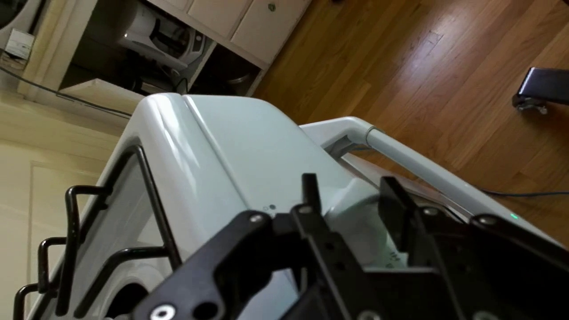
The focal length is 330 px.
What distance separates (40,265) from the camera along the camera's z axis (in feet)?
0.804

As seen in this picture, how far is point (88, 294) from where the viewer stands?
174 mm

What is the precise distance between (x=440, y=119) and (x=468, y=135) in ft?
0.342

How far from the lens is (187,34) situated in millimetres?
1552

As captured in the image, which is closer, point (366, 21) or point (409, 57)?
point (409, 57)

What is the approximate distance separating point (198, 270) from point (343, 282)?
41 millimetres

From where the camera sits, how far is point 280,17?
5.247ft

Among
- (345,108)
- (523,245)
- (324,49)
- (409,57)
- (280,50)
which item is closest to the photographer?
(523,245)

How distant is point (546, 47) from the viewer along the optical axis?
2.941ft

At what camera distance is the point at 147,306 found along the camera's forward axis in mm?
81

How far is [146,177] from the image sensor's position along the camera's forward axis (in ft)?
0.713

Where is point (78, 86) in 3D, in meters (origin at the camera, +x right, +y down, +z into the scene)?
(-0.688, -0.245, 1.075)

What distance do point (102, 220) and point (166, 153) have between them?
0.394 feet

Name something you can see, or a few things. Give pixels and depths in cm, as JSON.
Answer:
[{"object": "small round white plastic knob", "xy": [359, 217], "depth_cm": 16.9}, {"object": "white tubular oven handle", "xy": [427, 170], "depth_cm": 24.9}]

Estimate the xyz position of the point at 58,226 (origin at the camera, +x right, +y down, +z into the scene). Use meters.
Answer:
(-0.705, 0.203, 1.008)

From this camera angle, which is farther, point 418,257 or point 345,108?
point 345,108

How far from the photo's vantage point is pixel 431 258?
9.6cm

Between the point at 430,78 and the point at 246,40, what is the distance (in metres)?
0.883
